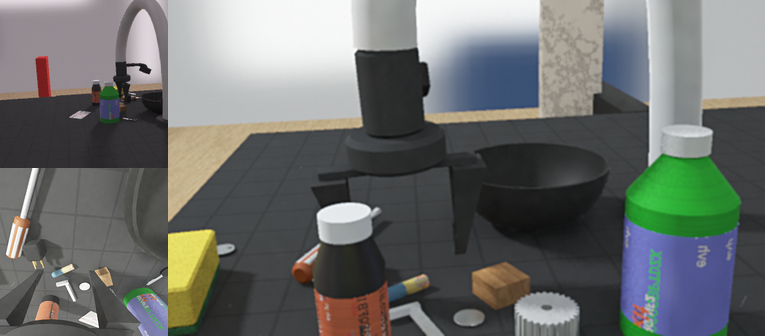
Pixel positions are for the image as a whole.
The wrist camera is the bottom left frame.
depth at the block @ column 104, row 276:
0.160 m
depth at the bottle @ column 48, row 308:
0.163 m
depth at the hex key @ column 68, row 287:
0.175 m
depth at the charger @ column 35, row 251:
0.107 m
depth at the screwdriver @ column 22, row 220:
0.100 m
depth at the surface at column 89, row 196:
0.117 m
